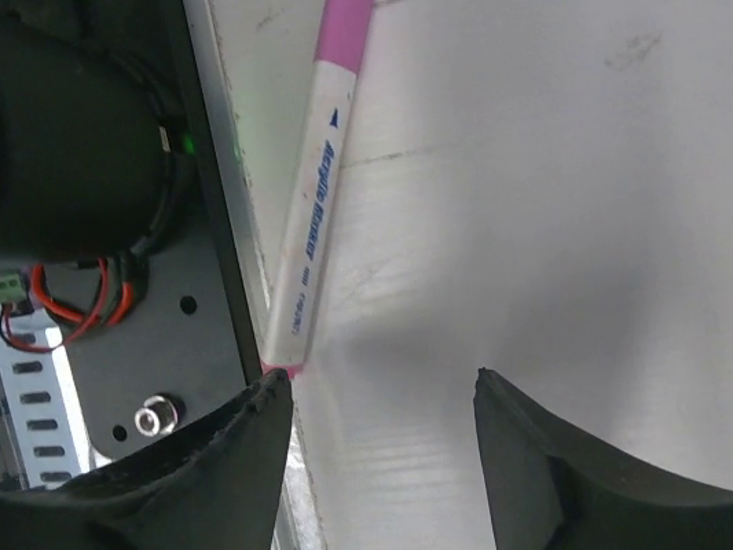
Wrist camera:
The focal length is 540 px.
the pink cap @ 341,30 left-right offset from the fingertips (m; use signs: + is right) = -0.011
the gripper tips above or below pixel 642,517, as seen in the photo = above
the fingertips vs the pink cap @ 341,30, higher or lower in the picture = lower
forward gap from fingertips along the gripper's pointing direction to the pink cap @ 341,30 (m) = 0.069
